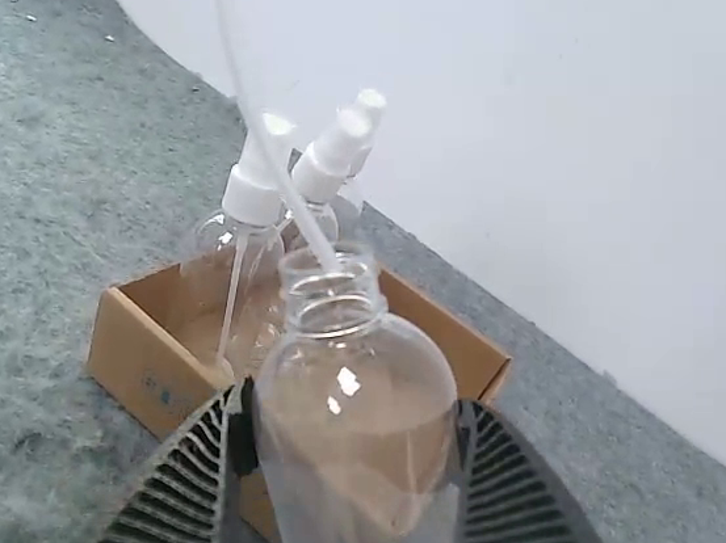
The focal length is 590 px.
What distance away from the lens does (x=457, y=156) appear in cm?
48.1

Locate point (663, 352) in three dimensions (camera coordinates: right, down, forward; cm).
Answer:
(22.1, 5.9, 43.3)

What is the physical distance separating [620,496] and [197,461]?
0.334 metres

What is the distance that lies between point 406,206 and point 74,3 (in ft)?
1.365

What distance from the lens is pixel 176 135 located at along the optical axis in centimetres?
49.4

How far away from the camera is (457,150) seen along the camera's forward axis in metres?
0.479

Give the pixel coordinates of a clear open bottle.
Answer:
(357,417)

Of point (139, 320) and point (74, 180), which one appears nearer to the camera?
point (139, 320)

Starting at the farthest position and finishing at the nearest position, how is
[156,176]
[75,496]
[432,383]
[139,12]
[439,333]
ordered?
[139,12]
[156,176]
[439,333]
[75,496]
[432,383]

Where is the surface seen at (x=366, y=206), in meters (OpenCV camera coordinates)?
(0.004, -0.058, 0.532)

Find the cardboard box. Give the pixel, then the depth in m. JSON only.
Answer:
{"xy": [149, 353], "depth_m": 0.246}

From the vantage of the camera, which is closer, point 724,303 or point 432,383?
point 432,383

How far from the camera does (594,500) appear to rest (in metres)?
0.346

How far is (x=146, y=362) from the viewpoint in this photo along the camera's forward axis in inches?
9.83

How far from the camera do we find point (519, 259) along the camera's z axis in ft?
1.558

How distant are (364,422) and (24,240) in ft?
0.967

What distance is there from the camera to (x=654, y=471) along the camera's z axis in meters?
0.391

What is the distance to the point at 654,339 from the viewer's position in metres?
0.435

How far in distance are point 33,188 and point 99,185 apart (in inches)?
1.58
